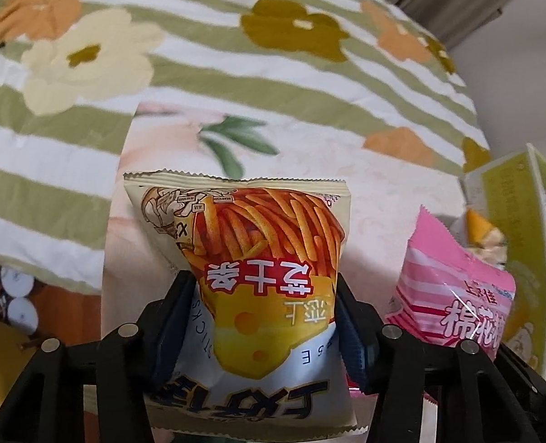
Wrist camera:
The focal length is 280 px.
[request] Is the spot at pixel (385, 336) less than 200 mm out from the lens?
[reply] yes
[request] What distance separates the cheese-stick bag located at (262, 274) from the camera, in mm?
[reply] Approximately 88 mm.
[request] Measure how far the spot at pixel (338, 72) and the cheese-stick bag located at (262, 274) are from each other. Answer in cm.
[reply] Straight line: 55.9 cm.
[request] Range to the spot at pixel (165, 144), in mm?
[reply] Approximately 180 mm.
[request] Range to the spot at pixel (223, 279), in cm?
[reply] 9.0 cm, roughly.
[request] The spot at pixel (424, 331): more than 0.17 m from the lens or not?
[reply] no
